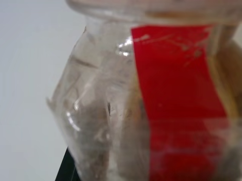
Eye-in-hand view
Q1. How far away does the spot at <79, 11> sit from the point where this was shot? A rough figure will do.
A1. About 0.32 metres

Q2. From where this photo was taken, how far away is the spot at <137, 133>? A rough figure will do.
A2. About 0.16 metres

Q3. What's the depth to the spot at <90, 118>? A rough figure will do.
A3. About 0.19 metres

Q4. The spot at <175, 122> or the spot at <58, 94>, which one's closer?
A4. The spot at <175, 122>

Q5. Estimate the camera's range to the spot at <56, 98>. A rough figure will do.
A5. About 0.25 metres

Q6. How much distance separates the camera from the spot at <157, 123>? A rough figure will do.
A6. About 0.16 metres

